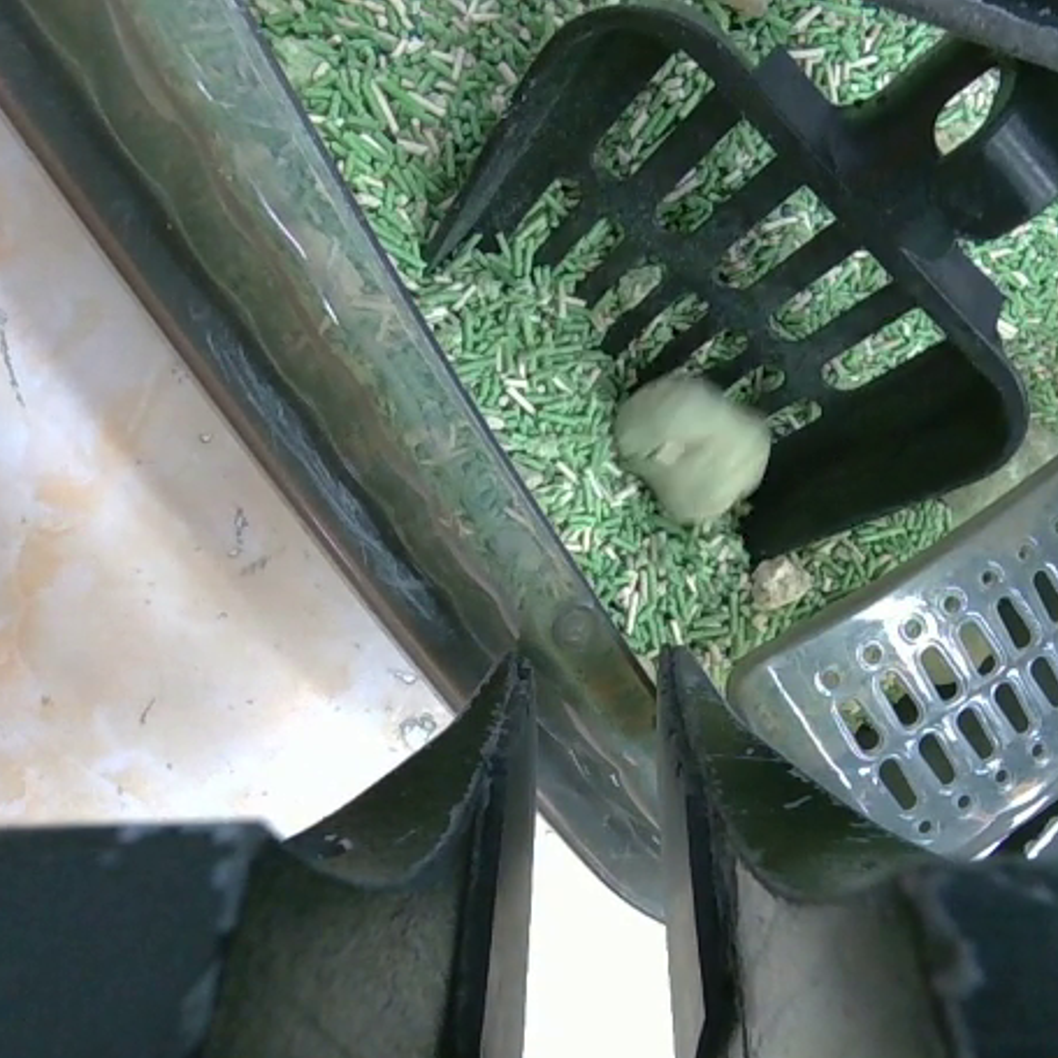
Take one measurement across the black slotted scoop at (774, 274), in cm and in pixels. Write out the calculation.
Real span: about 9.6 cm
Endpoints: (468, 181), (1000, 343)
Span in pixels = sqrt((1000 - 468)^2 + (343 - 181)^2) = 556 px
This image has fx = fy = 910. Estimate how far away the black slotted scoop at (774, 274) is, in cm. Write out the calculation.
Depth = focal length * real span / span in pixels = 910 * 9.6 / 556 = 15.7 cm
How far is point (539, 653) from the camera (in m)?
0.141
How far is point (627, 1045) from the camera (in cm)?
26.0
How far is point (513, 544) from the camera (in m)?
0.134
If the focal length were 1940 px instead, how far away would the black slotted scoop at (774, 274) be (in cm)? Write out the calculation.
Depth = focal length * real span / span in pixels = 1940 * 9.6 / 556 = 33.5 cm
